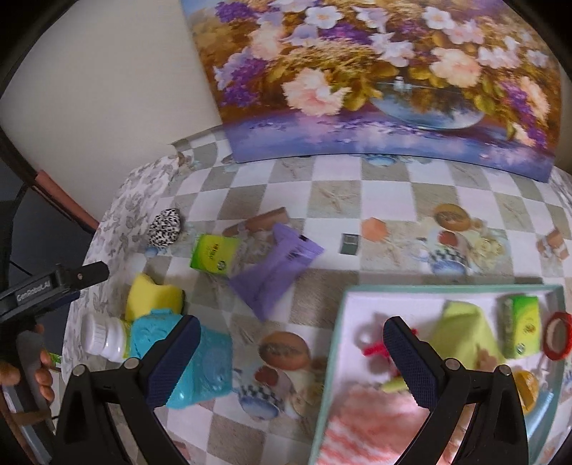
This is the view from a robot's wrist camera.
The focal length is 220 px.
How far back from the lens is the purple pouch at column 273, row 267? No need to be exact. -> The purple pouch at column 273, row 267 is at a depth of 21 cm.
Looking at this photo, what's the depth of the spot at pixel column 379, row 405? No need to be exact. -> In this image, the depth of the spot at pixel column 379, row 405 is roughly 14 cm.
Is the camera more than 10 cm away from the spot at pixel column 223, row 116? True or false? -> True.
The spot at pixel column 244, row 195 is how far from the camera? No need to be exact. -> The camera is separated from the spot at pixel column 244, row 195 by 32 cm.
